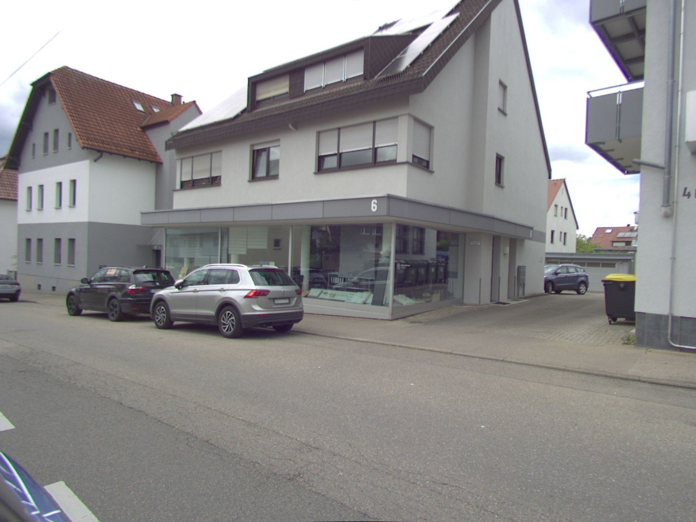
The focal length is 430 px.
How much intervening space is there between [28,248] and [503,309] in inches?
1168

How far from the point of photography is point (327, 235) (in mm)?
23917

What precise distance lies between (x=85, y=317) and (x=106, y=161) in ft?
44.7

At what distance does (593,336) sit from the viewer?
9741 mm

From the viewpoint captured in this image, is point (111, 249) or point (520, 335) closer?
point (520, 335)

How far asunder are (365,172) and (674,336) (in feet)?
28.9

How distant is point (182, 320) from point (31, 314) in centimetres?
779

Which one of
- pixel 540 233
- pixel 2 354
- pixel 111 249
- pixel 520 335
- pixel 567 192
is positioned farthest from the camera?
pixel 567 192

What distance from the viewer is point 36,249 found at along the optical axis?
27727mm

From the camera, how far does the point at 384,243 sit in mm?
13021

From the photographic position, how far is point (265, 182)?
16.3m

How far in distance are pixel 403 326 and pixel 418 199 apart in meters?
3.54

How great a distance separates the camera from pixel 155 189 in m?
26.9

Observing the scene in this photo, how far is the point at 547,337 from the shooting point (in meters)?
9.30

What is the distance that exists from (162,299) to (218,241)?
690 centimetres

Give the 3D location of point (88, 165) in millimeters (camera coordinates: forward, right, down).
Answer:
(23911, -13990, -5028)

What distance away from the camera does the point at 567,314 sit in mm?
14080

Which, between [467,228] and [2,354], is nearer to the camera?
[2,354]

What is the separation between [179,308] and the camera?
1068 cm

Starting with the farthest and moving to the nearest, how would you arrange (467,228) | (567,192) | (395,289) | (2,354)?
1. (567,192)
2. (467,228)
3. (395,289)
4. (2,354)

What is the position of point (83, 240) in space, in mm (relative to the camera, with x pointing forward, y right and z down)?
(24083, -14362, -1097)

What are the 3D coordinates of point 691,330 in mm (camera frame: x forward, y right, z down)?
(7640, 6198, 1212)

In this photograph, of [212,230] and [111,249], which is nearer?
[212,230]
